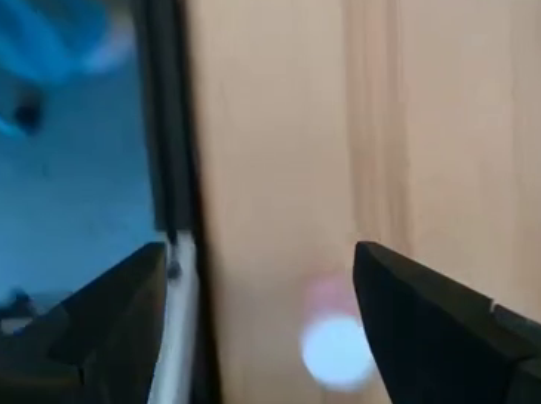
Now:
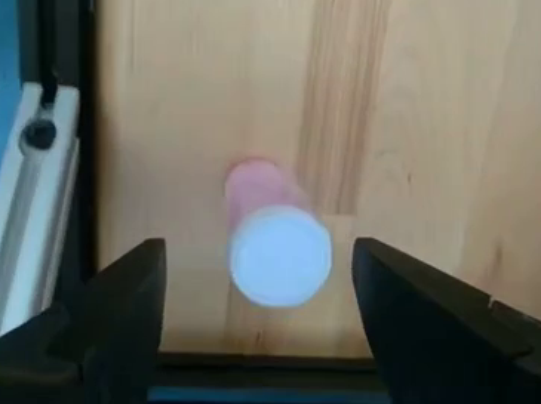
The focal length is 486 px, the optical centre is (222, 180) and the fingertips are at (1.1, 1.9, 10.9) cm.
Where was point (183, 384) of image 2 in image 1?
out of view
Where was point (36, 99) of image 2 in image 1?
[168, 247]
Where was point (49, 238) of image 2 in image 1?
[182, 363]
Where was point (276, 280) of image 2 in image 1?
[341, 363]
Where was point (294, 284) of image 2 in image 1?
[351, 371]
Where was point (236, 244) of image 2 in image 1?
[306, 344]
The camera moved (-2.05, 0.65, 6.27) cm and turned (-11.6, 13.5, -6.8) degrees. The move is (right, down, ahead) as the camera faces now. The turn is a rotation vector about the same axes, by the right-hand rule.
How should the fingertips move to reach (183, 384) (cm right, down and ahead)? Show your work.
Match in image 1: out of view, so can't triangulate
Estimated depth ≈ 18.6 cm
Right of the camera = (x − centre x) × depth ÷ focal length = (183 − 222) × 18.6 ÷ 486 = -1.5 cm
Down from the camera = (y − centre y) × depth ÷ focal length = (384 − 180) × 18.6 ÷ 486 = 7.8 cm
Offset = (right, down, depth) − fingertips = (-1.5, 7.8, 18.6) − (1.1, 1.9, 10.9) = (-2.6, 5.9, 7.7) cm
Would closing now pinch that exact spot? no
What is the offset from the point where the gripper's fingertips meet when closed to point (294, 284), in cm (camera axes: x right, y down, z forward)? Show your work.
Match in image 1: (351, 371)
Lens distortion: small
Corrected for the turn = (351, 371) rotated by (11.6, -13.5, 6.8) degrees = (214, 267)
Disparity in x = 214 − 294 = -80 px
Pixels from centre = 214 − 222 = -8 px
Depth = (focal length × move right − pixels from centre × move ahead) ÷ disparity = (486 × (-2.05) − (-8) × 6.27) ÷ (-80) = (-996.3 − (-50.16)) ÷ (-80) = -946.14 ÷ (-80) = 11.8 cm
Right of the camera = (x − centre x) × depth ÷ focal length = (294 − 222) × 11.8 ÷ 486 = 1.7 cm
Down from the camera = (y − centre y) × depth ÷ focal length = (284 − 180) × 11.8 ÷ 486 = 2.5 cm
Offset = (right, down, depth) − fingertips = (1.7, 2.5, 11.8) − (1.1, 1.9, 10.9) = (0.6, 0.6, 0.9) cm
Would closing now pinch that exact spot? maybe
